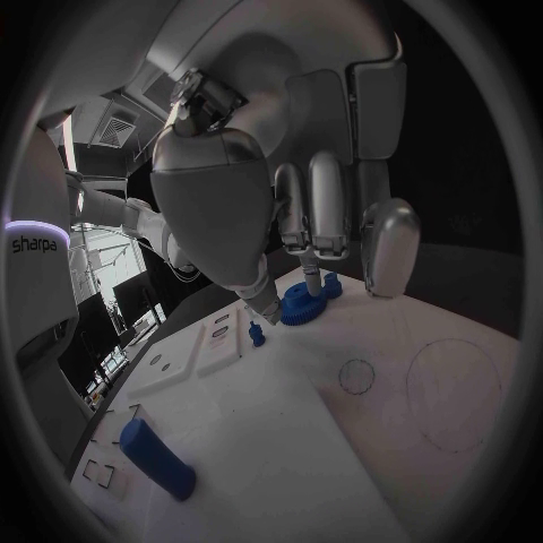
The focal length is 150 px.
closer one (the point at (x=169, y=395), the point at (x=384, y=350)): the point at (x=384, y=350)
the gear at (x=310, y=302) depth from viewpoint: 16.0 cm
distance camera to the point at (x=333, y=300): 16.6 cm
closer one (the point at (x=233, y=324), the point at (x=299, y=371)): the point at (x=299, y=371)
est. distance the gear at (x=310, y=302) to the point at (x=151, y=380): 21.2 cm
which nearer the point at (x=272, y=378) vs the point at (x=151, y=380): the point at (x=272, y=378)
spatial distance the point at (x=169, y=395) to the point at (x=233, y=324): 10.9 cm
